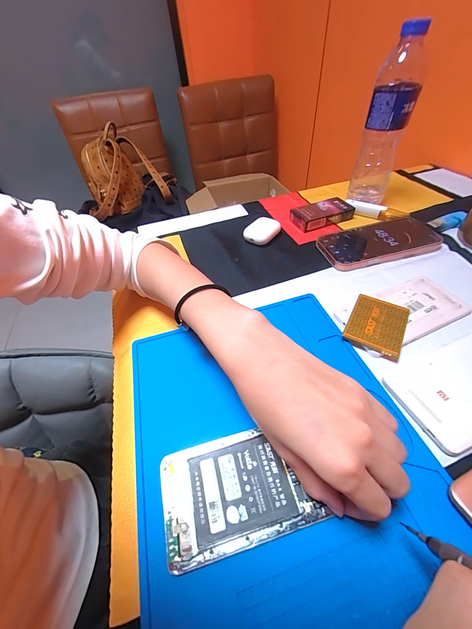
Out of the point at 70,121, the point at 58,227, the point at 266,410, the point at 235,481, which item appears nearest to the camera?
the point at 266,410

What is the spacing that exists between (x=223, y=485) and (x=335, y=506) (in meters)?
0.08

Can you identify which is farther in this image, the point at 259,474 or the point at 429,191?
the point at 429,191

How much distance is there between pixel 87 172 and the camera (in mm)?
971

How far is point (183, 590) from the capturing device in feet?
0.53

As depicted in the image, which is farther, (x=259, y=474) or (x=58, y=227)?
(x=58, y=227)

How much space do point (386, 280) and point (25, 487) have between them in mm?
484

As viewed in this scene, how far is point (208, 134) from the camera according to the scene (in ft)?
3.60

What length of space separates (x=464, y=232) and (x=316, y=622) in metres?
0.48

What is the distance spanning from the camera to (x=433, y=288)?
0.32 metres

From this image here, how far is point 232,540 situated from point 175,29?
1.77 metres

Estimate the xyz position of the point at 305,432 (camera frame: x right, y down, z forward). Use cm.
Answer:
(3.9, 6.7, 14.2)

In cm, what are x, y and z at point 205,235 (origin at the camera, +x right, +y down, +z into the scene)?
(-5.4, -13.9, 44.8)

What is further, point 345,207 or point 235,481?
point 345,207

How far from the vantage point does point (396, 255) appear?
1.178 feet

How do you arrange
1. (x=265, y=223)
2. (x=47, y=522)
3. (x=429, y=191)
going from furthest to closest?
(x=429, y=191) > (x=265, y=223) > (x=47, y=522)

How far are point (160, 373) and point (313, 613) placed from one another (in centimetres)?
21.0

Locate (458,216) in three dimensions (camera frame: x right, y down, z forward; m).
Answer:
(0.360, -0.159, 0.408)

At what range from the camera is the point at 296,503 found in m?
0.18

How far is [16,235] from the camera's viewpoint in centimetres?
20.1

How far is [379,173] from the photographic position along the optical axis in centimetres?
45.5

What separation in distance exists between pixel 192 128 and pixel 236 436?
1.21m

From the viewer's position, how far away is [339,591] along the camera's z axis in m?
0.16
